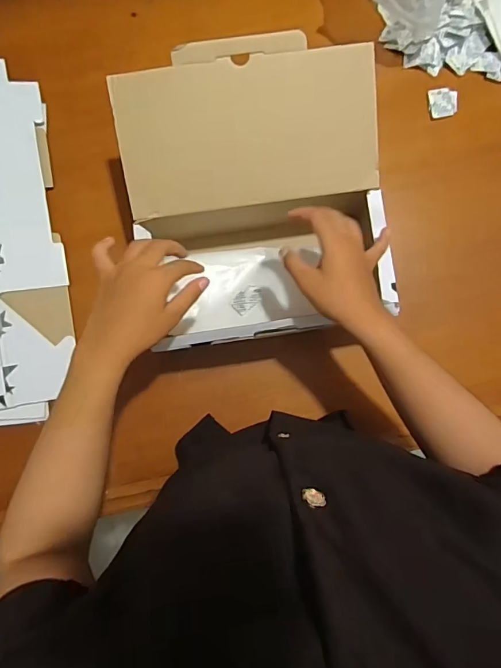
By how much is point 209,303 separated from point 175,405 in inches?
5.53

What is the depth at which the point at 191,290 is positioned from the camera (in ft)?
1.393

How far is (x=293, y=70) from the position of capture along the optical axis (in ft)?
1.503

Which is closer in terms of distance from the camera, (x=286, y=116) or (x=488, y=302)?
(x=286, y=116)

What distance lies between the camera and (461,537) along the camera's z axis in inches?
9.57

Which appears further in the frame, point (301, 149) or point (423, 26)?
point (423, 26)

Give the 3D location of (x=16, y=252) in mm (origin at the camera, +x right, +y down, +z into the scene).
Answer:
(-300, -105, 565)

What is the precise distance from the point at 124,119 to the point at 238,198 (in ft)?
0.464

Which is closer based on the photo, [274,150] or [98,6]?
[274,150]

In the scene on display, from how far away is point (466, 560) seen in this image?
232 millimetres

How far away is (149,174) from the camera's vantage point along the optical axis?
18.84 inches

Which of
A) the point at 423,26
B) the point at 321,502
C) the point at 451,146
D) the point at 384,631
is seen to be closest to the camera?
the point at 384,631

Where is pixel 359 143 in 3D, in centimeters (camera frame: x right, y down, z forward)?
(11.8, -20.7, 47.9)

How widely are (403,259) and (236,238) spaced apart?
243 mm

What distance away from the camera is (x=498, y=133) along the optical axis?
0.591 meters

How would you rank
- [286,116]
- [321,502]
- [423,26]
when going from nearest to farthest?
[321,502], [286,116], [423,26]

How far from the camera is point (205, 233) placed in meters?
0.587

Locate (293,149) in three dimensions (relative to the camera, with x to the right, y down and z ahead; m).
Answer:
(0.047, -0.204, 0.488)

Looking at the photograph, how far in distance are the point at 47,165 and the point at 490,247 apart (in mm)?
598

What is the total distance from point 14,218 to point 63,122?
0.143 m

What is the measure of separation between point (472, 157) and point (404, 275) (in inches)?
6.94

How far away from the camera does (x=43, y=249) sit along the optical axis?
22.54 inches

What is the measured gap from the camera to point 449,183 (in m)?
0.607
